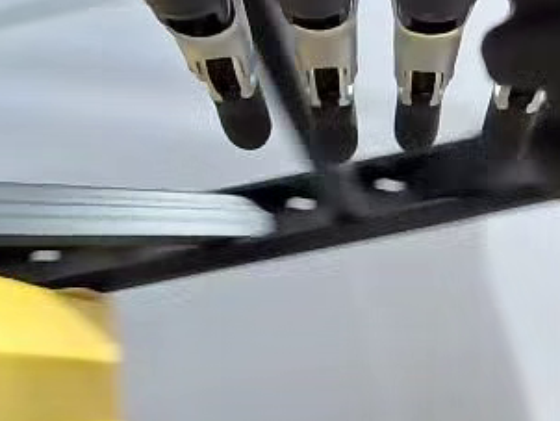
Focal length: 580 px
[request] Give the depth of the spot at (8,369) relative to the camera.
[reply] The camera sees the spot at (8,369) at a depth of 13.0 centimeters.
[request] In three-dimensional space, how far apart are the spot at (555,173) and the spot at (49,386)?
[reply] The spot at (555,173) and the spot at (49,386) are 12.3 centimeters apart.
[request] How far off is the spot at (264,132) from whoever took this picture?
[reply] Looking through the camera, the spot at (264,132) is about 16.9 centimeters away.
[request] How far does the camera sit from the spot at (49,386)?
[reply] The distance between the lens and the spot at (49,386) is 14.0 centimeters.
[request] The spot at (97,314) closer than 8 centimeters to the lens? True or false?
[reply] False
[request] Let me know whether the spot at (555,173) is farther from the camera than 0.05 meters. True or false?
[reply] True
